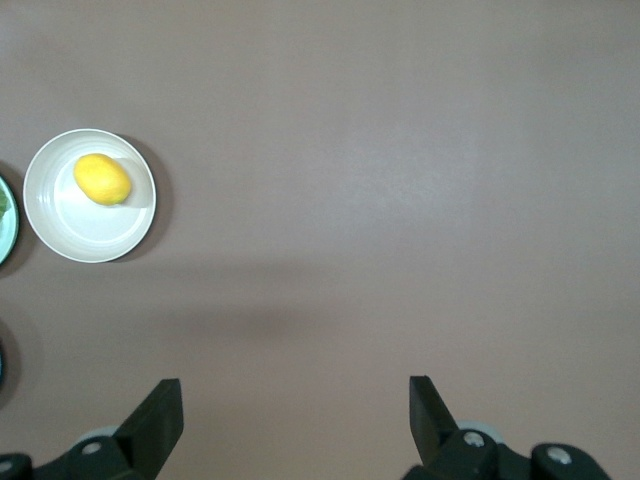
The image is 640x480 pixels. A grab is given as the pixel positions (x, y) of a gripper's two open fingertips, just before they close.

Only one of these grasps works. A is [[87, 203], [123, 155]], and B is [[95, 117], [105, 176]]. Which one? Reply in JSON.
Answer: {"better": "A", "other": "finger_hits_object"}

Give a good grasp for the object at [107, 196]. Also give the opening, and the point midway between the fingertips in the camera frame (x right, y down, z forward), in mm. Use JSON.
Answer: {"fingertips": [[96, 206], [113, 153]], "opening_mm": 81, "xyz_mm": [-318, -90, 561]}

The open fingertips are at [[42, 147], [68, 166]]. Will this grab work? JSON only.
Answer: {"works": true}

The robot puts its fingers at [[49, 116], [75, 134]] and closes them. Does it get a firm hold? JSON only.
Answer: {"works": false, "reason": "finger_hits_object"}

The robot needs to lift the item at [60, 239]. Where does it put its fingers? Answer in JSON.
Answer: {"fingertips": [[92, 239], [92, 264]]}

